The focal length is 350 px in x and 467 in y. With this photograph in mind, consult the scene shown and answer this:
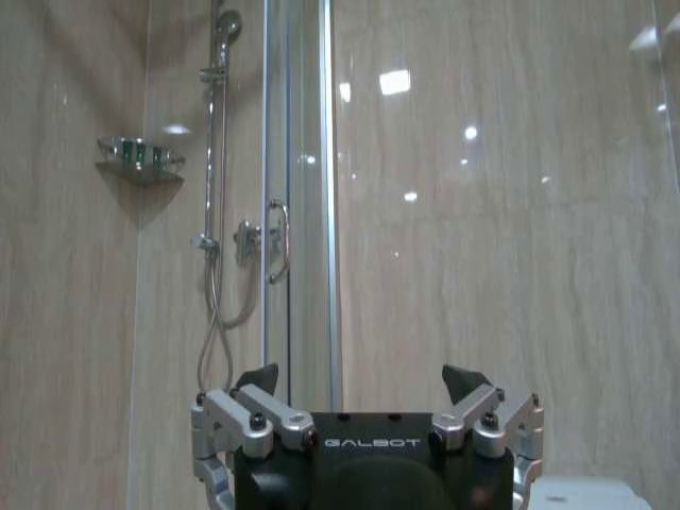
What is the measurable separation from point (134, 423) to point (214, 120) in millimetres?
971

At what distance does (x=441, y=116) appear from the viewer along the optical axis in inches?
49.22

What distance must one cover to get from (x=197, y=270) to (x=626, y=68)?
1629 millimetres

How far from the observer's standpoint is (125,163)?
1331mm

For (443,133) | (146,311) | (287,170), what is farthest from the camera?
(146,311)

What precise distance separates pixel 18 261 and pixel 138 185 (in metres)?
0.515

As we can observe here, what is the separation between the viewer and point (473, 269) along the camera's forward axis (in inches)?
45.89

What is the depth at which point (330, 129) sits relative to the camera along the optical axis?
1296mm

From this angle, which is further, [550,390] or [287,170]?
[550,390]

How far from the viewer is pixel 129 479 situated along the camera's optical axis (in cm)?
132.3

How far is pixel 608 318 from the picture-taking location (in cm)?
106.0

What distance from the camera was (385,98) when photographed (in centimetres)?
130.2

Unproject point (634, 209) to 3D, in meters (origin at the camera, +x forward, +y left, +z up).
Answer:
(1.080, -0.920, 0.108)

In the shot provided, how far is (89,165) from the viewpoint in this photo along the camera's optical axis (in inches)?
49.72

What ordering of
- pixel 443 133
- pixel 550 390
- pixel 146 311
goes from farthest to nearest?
pixel 146 311 → pixel 443 133 → pixel 550 390

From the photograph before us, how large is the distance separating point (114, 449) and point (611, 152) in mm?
1926

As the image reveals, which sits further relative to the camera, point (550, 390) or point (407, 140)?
point (407, 140)

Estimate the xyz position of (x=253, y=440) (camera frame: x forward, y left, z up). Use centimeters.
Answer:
(13.1, 3.4, -5.3)

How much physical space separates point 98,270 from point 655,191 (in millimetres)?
1910

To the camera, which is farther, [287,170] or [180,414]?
[180,414]

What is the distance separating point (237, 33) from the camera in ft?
4.820

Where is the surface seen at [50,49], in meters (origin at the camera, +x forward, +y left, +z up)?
(1.158, 0.984, 0.519)

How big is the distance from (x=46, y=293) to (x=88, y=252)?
0.591 ft
